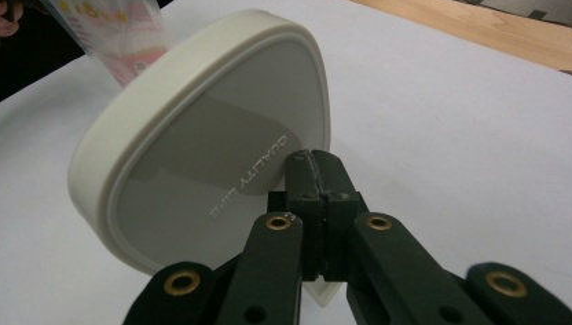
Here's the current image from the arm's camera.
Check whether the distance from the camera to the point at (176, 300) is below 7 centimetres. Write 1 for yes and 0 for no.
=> 1
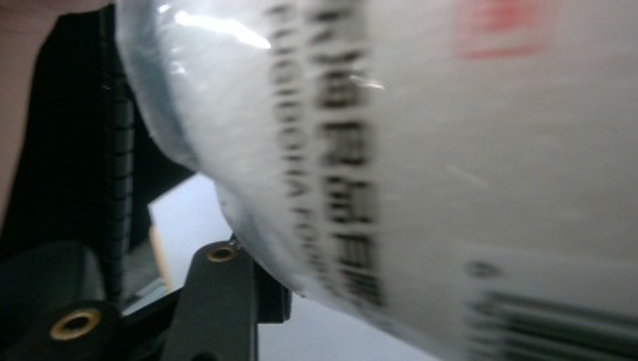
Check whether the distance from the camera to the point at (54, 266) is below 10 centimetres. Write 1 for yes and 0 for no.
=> 0
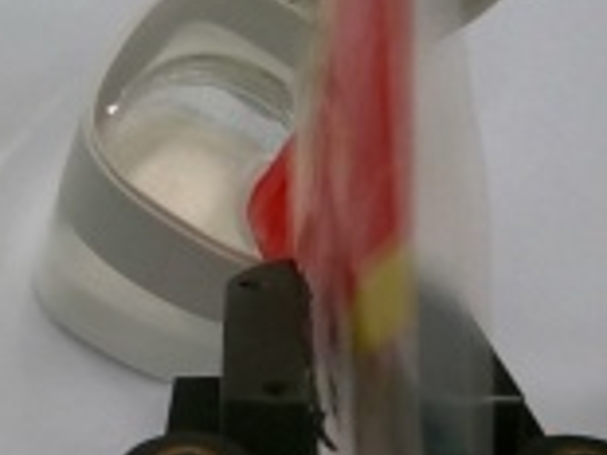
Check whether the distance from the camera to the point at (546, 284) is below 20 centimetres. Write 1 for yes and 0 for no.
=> 0
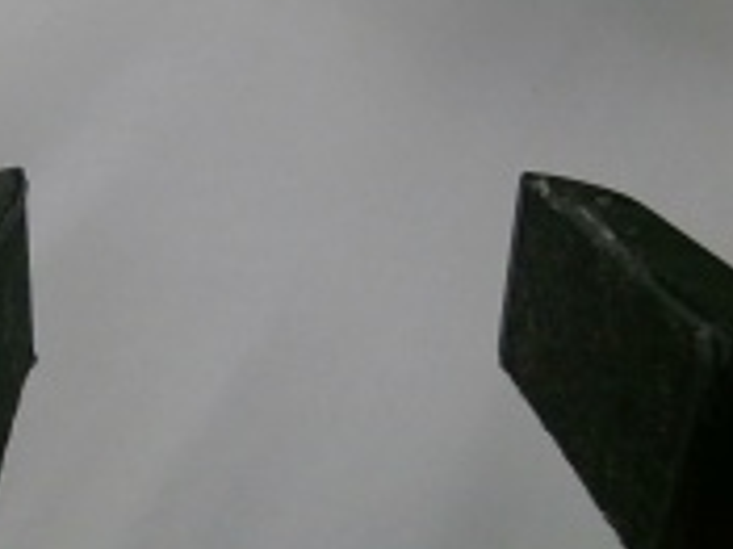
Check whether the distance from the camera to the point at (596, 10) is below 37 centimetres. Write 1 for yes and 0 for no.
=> 1
